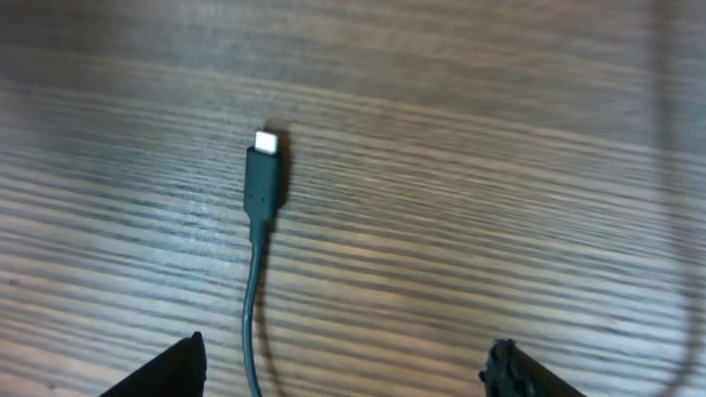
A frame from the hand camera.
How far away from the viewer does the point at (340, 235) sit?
About 0.153 m
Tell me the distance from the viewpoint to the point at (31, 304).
About 0.189 m
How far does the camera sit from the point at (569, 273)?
About 0.146 m
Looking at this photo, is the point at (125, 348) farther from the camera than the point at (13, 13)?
Yes
